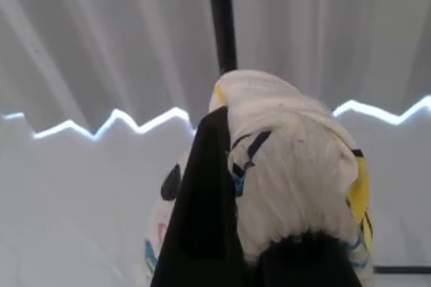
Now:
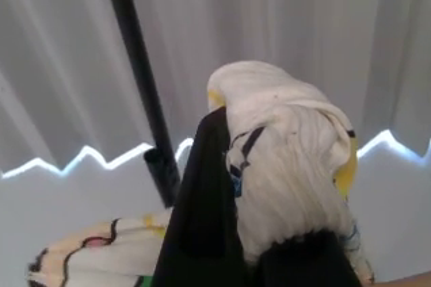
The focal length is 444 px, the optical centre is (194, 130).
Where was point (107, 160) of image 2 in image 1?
[139, 124]
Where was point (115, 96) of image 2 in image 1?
[151, 58]
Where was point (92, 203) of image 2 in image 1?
[125, 166]
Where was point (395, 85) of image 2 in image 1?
out of view
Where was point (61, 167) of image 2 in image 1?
[93, 130]
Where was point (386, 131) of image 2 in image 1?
[429, 98]
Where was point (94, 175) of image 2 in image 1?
[125, 139]
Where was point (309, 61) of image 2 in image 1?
[357, 24]
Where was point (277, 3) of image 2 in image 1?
out of view
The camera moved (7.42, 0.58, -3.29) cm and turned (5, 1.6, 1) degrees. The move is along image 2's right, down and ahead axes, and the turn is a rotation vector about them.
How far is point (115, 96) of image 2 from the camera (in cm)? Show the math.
Match in image 1: (151, 58)
Lens distortion: small
Without the rotation = (151, 58) rotated by (-5, -1.6, -1) degrees = (138, 98)
Shift in x = 138 − 115 = 23 px
Pixels from centre = 138 − 194 = -56 px
Depth = (focal length × move right − pixels from centre × move ahead) / shift = (444 × 7.42 − (-56) × (-3.29)) / 23 = (3294.48 − 184.24) / 23 = 3110.24 / 23 = 135.2 cm
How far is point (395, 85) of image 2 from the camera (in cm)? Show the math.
Match in image 1: out of view, so can't triangulate
Depth by eye ≈ 129.2 cm
